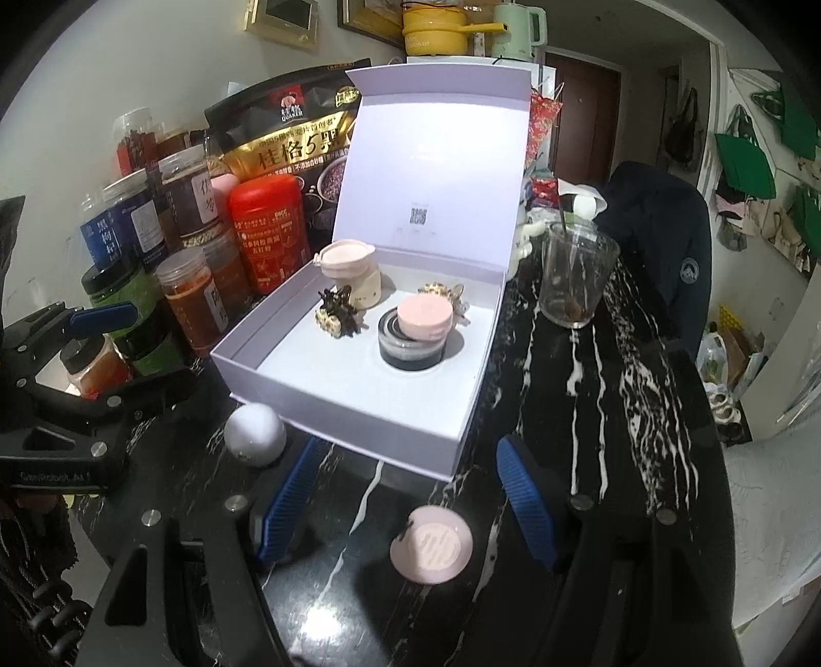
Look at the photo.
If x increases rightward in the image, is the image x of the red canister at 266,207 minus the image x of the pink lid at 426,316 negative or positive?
negative

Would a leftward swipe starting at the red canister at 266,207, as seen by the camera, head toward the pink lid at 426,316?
no

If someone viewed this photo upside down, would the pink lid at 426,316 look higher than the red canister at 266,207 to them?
yes

